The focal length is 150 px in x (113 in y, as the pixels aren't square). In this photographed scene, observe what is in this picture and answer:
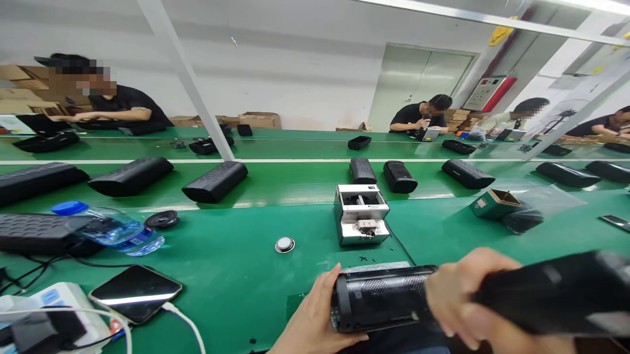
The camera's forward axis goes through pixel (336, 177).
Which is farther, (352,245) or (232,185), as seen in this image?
(232,185)

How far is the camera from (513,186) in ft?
2.813

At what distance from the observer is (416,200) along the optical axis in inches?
27.94

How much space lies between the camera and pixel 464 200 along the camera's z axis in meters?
0.711

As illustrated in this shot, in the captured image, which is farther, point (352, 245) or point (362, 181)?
point (362, 181)

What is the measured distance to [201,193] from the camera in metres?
0.521

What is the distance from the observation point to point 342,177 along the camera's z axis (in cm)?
79.9

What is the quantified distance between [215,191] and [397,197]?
0.734 meters

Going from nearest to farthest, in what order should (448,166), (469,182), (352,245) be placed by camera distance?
1. (352,245)
2. (469,182)
3. (448,166)

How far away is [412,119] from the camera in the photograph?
185.7 cm

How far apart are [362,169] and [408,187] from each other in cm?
22.0

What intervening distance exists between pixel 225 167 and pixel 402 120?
6.492 ft

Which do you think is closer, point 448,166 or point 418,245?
point 418,245

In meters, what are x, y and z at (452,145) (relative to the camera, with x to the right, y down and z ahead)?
(1.051, -0.380, 1.395)

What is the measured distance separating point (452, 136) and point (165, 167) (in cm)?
241.8

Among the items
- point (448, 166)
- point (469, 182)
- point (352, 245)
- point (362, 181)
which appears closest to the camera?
point (352, 245)

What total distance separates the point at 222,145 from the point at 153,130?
114.6 centimetres

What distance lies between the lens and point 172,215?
463 mm

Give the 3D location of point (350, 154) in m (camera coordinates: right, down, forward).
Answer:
(0.112, -0.237, 1.226)

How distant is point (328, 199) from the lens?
64.0 cm

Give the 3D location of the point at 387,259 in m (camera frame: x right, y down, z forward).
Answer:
(0.138, 0.298, 0.416)

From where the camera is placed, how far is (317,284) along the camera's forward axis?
1.027 ft

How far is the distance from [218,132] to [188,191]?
1.293 feet
